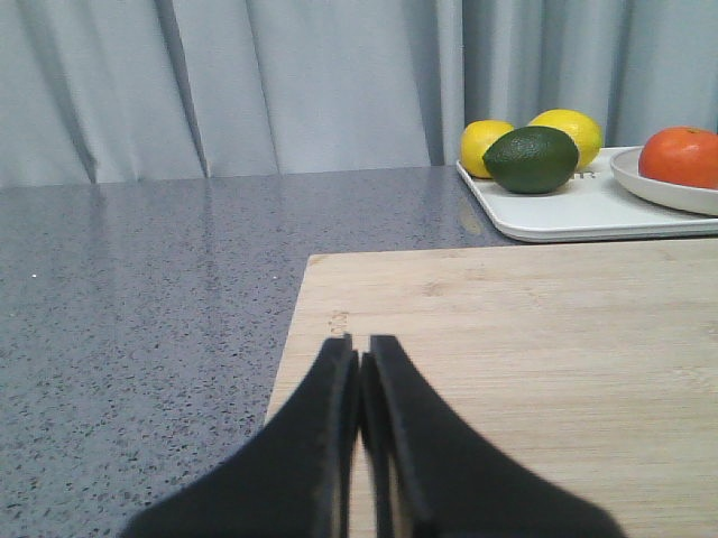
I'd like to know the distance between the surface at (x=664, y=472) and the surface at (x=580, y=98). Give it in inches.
approximately 23 inches

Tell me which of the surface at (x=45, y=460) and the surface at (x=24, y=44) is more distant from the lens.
the surface at (x=24, y=44)

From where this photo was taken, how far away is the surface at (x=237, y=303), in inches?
approximately 14 inches

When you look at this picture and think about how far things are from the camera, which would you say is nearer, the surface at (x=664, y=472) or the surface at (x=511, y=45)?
the surface at (x=664, y=472)

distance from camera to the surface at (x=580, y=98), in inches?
approximately 27 inches

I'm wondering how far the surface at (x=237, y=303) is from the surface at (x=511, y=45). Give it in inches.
approximately 19 inches

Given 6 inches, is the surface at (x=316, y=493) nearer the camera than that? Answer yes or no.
yes

